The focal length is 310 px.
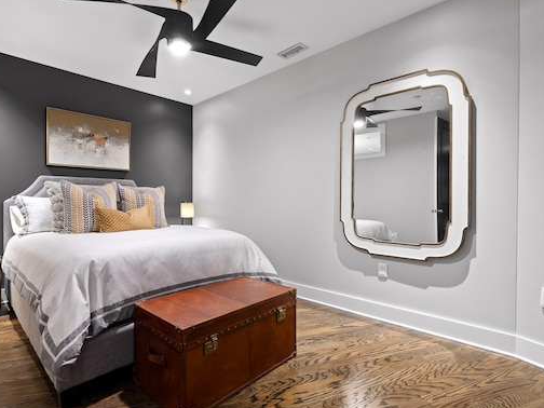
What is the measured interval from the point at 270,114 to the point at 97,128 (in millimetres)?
2109

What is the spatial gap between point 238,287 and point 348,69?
2.27 m

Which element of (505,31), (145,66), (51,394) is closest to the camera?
(51,394)

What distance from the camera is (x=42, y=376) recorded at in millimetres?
1724

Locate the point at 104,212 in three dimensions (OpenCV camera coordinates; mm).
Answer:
(-1493, 72, 2634)

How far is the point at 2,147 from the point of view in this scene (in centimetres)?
295

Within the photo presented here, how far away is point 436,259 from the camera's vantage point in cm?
253

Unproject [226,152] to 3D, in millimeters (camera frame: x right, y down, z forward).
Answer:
(-641, -702, 4210)

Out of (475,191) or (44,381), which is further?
(475,191)

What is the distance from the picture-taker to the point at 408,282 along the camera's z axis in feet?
8.78

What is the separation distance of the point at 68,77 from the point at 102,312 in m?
3.09

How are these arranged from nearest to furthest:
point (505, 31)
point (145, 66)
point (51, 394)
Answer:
point (51, 394) < point (505, 31) < point (145, 66)

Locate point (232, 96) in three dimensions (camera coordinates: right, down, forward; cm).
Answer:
(-54, -143, 410)

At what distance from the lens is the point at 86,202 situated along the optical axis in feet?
8.77

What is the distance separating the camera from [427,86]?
8.32 feet

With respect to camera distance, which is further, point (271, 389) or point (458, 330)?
point (458, 330)

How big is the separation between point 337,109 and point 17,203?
3.21 metres

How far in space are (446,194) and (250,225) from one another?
2174 mm

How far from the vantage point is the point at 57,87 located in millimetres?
3305

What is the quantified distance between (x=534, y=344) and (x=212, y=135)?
3879mm

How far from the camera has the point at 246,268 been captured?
2.41 meters

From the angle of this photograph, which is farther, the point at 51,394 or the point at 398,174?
the point at 398,174

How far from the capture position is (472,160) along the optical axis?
7.80ft
